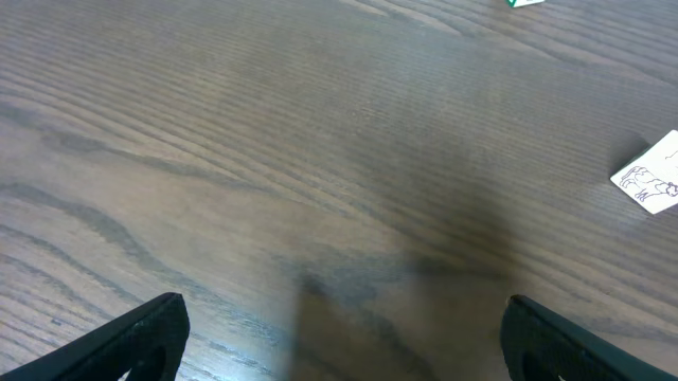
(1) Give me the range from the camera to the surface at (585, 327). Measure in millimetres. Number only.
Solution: 175
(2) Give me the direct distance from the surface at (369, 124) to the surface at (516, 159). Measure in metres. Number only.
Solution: 0.098
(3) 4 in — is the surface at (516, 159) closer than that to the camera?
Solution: No
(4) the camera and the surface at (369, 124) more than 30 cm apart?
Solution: No
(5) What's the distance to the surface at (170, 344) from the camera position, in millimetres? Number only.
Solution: 87
